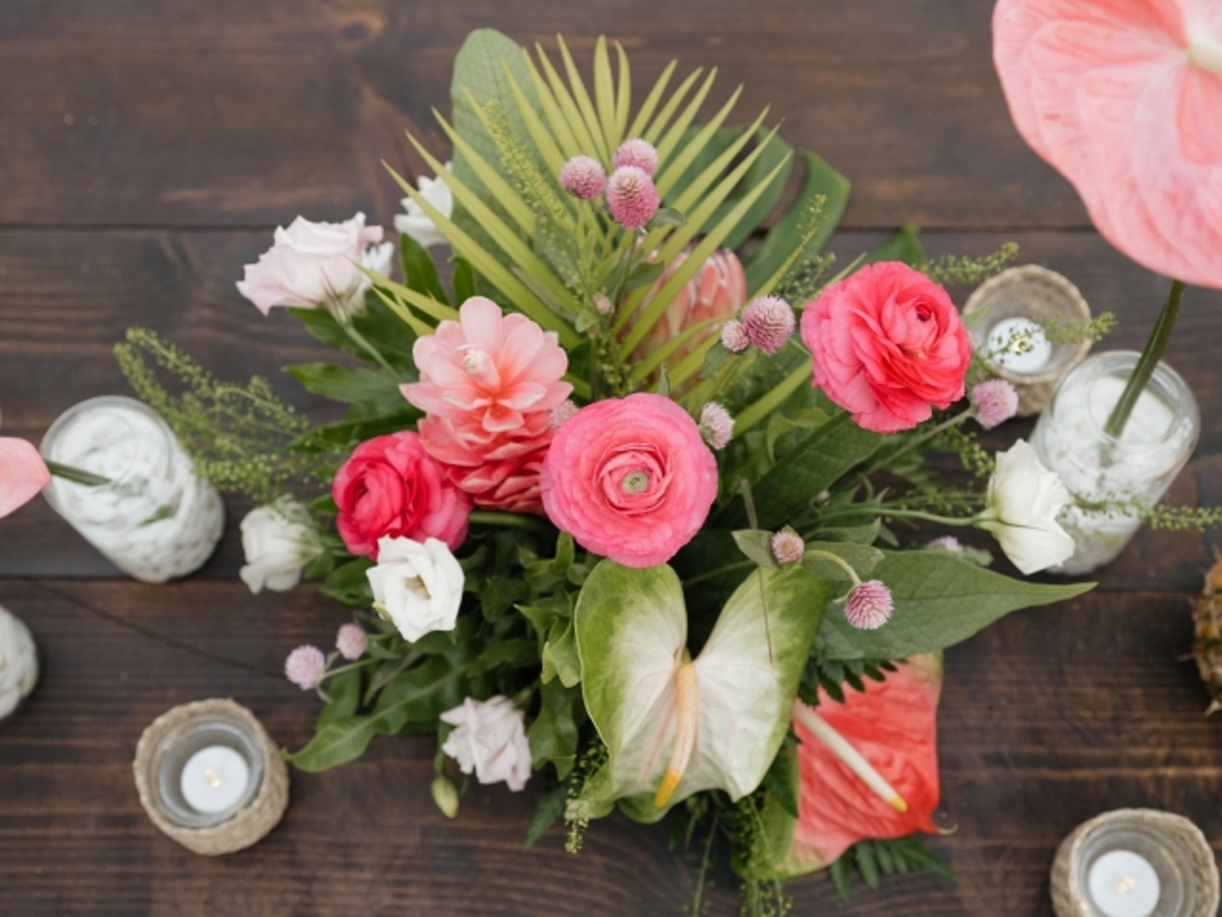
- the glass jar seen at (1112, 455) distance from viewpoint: 81.9 centimetres
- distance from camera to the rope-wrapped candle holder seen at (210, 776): 85.8 centimetres
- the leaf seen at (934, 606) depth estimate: 67.8 centimetres
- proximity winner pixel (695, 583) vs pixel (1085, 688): pixel (695, 583)
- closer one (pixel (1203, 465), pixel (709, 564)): pixel (709, 564)
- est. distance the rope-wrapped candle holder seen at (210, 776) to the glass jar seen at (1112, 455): 52.1 centimetres
